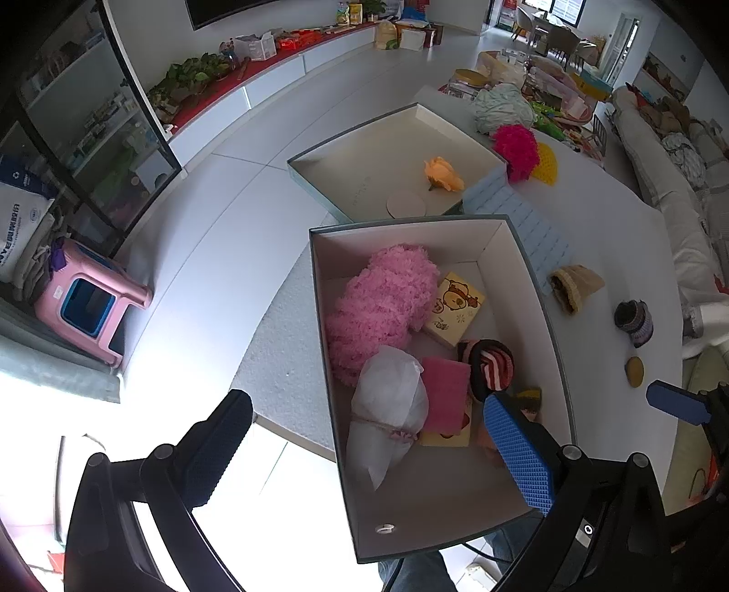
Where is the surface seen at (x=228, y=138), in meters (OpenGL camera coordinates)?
(-0.768, 0.961, -1.231)

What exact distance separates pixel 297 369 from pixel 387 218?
0.216 m

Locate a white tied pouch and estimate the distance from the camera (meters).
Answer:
(387, 405), 0.211 meters

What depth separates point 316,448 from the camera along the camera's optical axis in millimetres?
261

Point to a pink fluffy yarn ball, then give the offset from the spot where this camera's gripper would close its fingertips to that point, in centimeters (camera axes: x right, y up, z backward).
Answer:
(383, 301), offset (1.6, 4.2, -11.3)

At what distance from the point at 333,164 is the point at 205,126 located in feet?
4.126

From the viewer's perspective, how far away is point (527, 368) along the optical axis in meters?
0.251

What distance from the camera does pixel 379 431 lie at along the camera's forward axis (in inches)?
8.15

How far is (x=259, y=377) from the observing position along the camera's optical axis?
283mm

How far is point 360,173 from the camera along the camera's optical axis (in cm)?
37.4

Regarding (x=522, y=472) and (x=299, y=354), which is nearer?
(x=522, y=472)

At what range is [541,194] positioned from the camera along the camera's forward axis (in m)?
0.393

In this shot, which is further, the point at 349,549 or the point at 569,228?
the point at 349,549

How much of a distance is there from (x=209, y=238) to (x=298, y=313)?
0.924 metres

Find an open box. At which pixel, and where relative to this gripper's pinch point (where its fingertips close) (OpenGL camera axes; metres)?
(524, 255), offset (0.157, 0.087, -0.111)

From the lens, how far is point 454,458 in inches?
9.92

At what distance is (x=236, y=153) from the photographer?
1176 millimetres

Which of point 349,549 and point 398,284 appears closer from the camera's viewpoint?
point 398,284

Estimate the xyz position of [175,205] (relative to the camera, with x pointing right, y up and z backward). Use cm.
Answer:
(-90.7, 49.5, -105.1)

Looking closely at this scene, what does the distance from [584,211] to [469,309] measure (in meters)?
0.366
